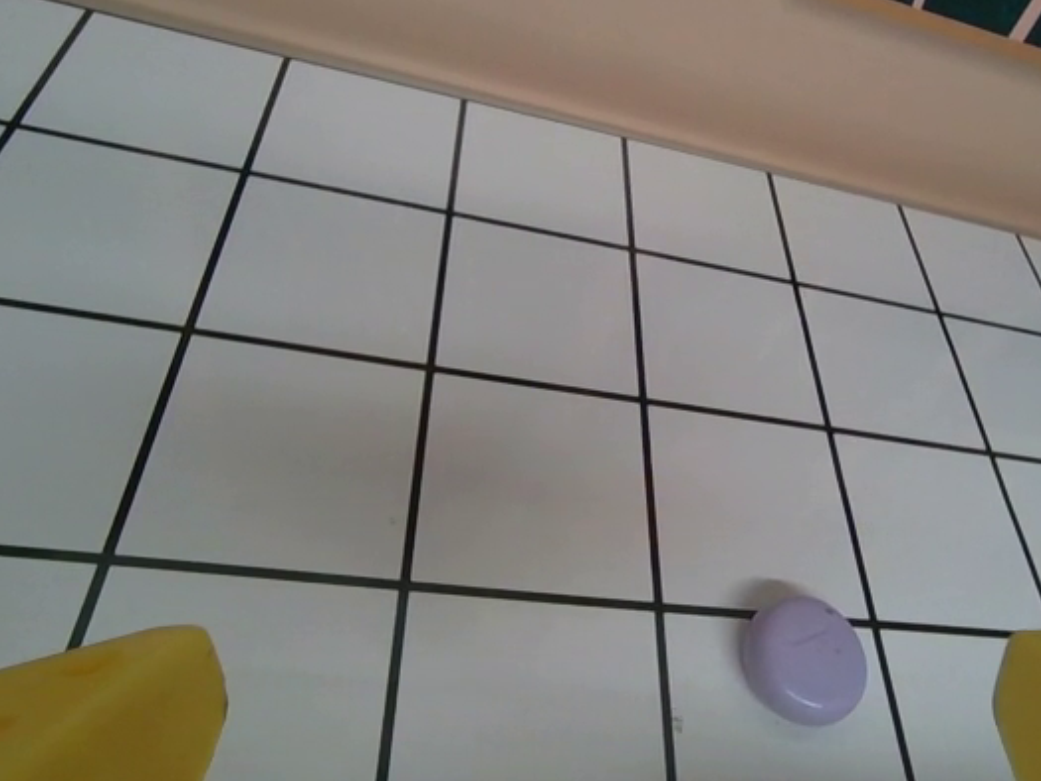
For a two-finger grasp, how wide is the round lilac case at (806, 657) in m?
0.048 metres
